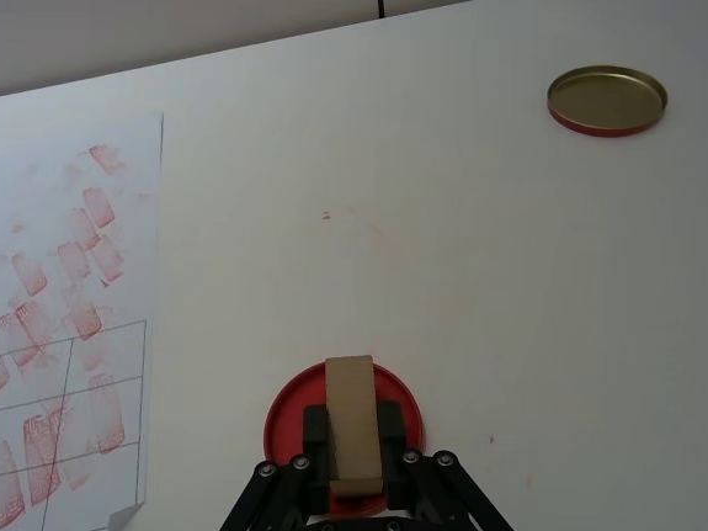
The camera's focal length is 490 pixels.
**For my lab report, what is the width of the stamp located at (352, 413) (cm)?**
Something like 1.6 centimetres.

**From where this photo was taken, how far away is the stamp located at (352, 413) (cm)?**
It's 17.1 centimetres away.

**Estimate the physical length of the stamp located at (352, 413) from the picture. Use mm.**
Looks like 48 millimetres.

